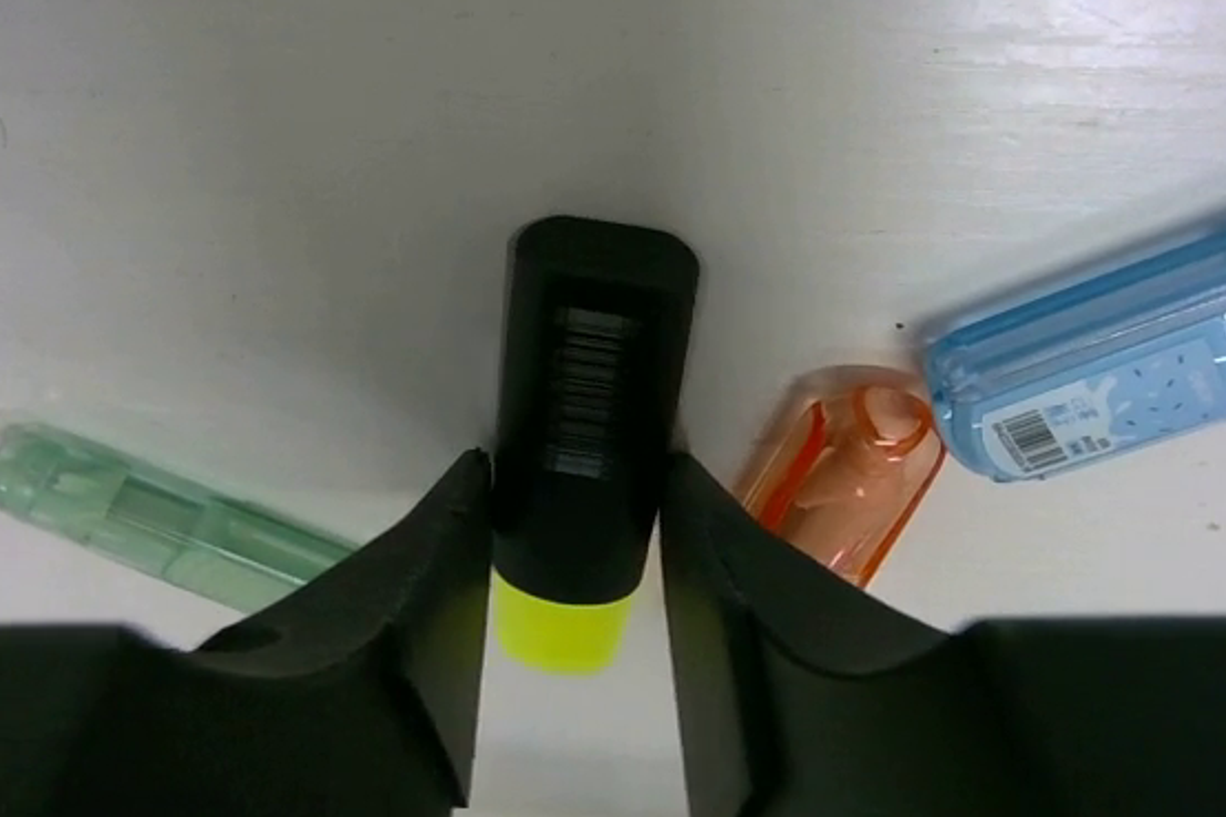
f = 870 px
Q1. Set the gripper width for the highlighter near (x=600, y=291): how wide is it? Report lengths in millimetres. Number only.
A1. 25

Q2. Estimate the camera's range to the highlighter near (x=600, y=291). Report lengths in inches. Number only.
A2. 4.2

